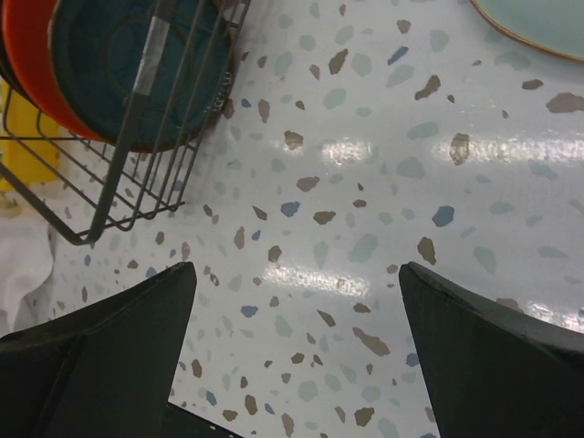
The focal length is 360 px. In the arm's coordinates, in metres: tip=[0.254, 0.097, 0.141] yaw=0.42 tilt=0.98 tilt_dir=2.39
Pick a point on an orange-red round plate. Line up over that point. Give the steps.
Orange-red round plate: at (25, 17)
Spot straight below the gripper: (386, 247)
Gap right in the picture ≈ -0.191 m
Gap up in the picture ≈ 0.150 m
Picture right, in the arm's axes = (cos(yaw), sin(yaw)) = (cos(0.42), sin(0.42)) = (0.913, 0.408)
Picture up, in the arm's axes = (-sin(yaw), cos(yaw)) = (-0.408, 0.913)
Move = gap right · picture right + gap up · picture up = -0.191 · (0.913, 0.408) + 0.150 · (-0.408, 0.913) = (-0.236, 0.059) m
Target = tip + move = (0.254, 0.097) + (-0.236, 0.059) = (0.018, 0.156) m
Length of the move = √((-0.236)² + 0.059²) = 0.243 m
Lined up before the move (within 0.02 m)? 0.243 ≥ 0.02, so no
